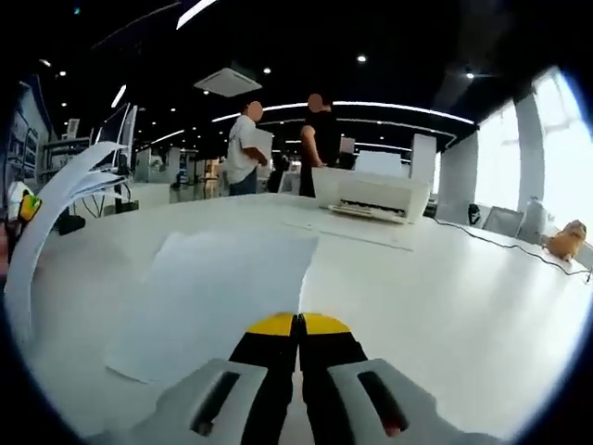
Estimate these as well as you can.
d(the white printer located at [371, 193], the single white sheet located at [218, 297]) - 0.615 m.
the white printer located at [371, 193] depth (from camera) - 0.647 m.
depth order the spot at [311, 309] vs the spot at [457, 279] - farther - The spot at [457, 279].
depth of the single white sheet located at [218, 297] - 0.161 m.
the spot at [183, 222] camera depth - 0.394 m.
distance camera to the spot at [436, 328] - 0.122 m.
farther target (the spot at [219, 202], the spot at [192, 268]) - The spot at [219, 202].
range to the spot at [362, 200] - 0.676 m.
